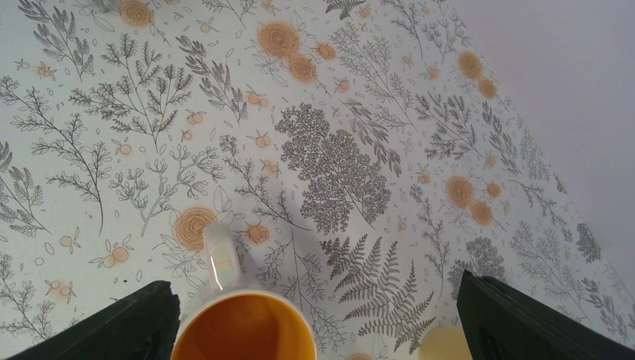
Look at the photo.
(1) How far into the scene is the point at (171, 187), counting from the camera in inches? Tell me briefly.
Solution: Roughly 11.7in.
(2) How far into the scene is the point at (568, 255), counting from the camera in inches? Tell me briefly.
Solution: Roughly 17.1in.
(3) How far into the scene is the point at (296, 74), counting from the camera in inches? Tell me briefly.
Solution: Roughly 14.0in.
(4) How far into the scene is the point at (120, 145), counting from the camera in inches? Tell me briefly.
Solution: Roughly 11.4in.
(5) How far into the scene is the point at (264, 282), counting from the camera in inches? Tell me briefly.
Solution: Roughly 12.1in.
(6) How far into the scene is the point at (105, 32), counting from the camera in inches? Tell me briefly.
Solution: Roughly 11.9in.
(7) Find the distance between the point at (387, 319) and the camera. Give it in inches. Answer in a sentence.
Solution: The depth is 13.4in.
